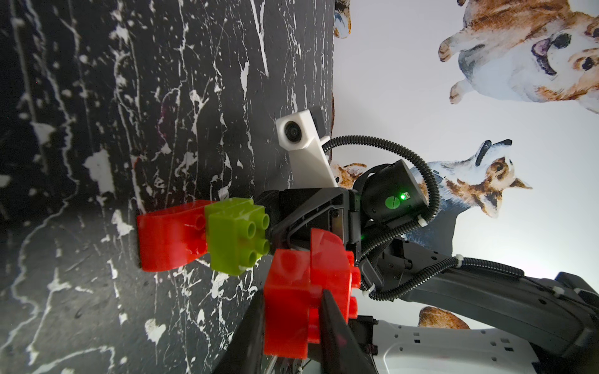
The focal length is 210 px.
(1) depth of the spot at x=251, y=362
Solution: 2 inches
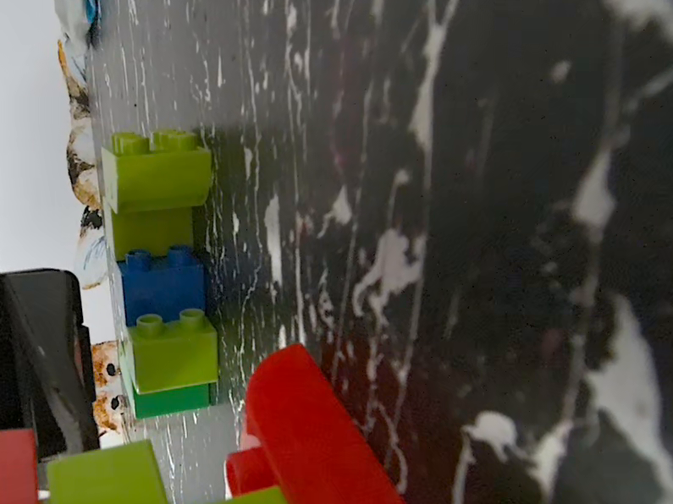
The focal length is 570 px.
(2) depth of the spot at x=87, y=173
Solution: 29 inches
